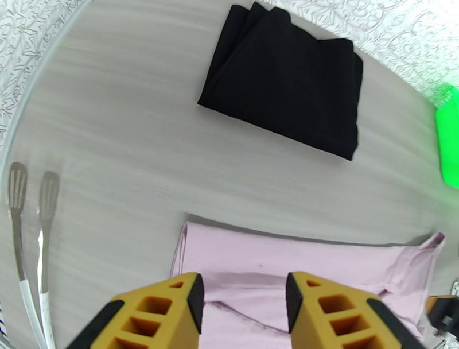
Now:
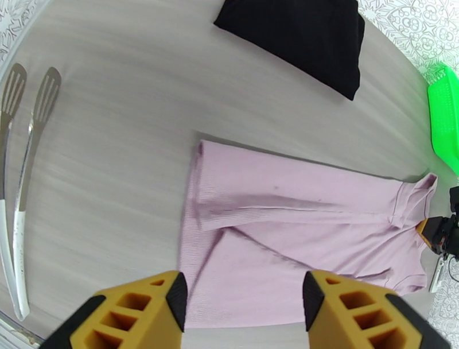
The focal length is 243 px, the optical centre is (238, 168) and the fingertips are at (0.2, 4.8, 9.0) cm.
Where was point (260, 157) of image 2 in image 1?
[244, 238]
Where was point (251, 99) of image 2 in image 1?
[241, 181]
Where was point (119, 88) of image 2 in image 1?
[112, 184]
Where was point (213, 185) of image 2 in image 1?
[196, 264]
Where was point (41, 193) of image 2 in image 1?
[59, 277]
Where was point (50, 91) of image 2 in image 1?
[51, 190]
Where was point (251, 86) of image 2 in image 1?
[241, 167]
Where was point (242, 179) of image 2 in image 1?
[225, 259]
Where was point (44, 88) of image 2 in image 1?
[44, 188]
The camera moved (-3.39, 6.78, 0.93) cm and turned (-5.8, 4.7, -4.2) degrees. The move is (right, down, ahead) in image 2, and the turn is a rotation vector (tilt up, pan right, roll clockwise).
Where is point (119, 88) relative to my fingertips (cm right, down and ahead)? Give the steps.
In image 1: (112, 184)
Lens distortion: too large to triangulate
Estimated depth ≈ 21.9 cm
Right of the camera ≈ -12.5 cm
Down from the camera ≈ -8.4 cm
Offset = (right, down, depth) - fingertips = (-12.5, -8.4, 21.9) - (0.2, 4.8, 9.0) = (-12.7, -13.2, 12.9) cm
Would the fingertips close on that exact spot? no
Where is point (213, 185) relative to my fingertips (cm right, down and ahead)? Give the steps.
In image 1: (196, 264)
Lens distortion: too large to triangulate
Estimated depth ≈ 25.0 cm
Right of the camera = (x - centre x) * depth / focal length = (213 - 238) * 25.0 / 243 = -2.6 cm
Down from the camera = (y - centre y) * depth / focal length = (185 - 168) * 25.0 / 243 = 1.7 cm
Offset = (right, down, depth) - fingertips = (-2.6, 1.7, 25.0) - (0.2, 4.8, 9.0) = (-2.8, -3.1, 16.0) cm
Would the fingertips close on that exact spot? no
